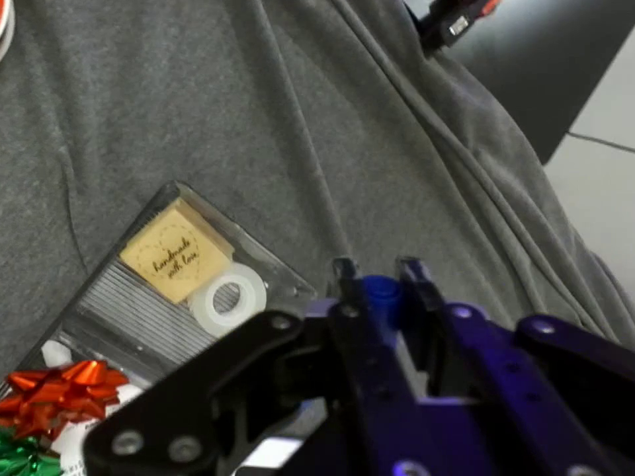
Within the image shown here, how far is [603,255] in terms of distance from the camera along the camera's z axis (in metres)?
0.567

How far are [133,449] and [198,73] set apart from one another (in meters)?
0.294

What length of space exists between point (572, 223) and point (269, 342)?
0.514 m

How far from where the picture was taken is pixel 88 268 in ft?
0.999

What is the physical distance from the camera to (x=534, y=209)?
0.469 metres

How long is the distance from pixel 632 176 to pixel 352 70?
386 millimetres

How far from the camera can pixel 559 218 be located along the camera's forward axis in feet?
1.631

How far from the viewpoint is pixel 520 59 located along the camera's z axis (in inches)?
18.11

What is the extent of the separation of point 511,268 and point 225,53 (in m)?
0.324

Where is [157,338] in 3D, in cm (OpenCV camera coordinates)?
(-11.0, 6.9, 32.9)

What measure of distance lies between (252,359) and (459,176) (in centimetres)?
35.8

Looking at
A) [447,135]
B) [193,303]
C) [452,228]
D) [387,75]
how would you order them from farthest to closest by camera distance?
[452,228] > [447,135] > [387,75] > [193,303]

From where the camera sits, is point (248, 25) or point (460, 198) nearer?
point (248, 25)

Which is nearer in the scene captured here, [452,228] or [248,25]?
[248,25]

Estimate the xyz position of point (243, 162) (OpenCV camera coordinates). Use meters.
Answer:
(-0.053, -0.054, 0.348)

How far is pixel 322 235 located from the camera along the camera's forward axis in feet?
1.254

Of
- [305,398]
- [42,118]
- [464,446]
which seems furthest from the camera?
[42,118]

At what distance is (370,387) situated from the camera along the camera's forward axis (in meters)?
0.091

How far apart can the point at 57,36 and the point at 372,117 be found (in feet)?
0.748

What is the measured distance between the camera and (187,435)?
0.083 metres

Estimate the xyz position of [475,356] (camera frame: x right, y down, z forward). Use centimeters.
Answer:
(3.4, 2.5, 10.5)

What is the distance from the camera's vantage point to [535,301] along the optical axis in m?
0.480

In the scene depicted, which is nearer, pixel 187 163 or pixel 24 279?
pixel 24 279
